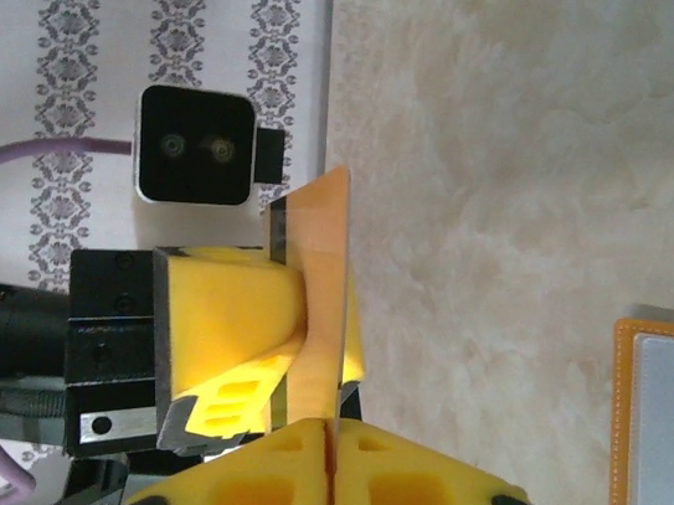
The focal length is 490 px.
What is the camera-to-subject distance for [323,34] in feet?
2.373

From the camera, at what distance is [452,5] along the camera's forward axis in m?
0.356

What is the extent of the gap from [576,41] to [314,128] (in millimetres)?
513

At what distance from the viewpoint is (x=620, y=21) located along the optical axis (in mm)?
216

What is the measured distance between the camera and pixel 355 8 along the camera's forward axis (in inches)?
22.33

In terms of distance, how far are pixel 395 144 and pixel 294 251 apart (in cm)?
35.1

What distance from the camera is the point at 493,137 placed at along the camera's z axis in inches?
11.86

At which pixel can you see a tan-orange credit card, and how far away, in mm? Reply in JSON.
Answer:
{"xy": [328, 283], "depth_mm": 95}

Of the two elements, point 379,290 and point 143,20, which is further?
point 143,20

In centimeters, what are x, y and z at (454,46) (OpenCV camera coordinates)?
(8.4, -14.7, 35.1)

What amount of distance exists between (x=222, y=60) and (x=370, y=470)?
2.294ft

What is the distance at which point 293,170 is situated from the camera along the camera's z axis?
0.716 m

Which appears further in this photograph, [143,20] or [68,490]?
[143,20]

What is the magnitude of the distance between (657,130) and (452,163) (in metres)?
0.158

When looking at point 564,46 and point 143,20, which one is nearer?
point 564,46

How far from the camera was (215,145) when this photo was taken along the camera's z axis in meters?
0.179

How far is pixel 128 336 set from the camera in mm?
159

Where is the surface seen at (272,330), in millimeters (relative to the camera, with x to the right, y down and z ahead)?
(-14, 17, 107)
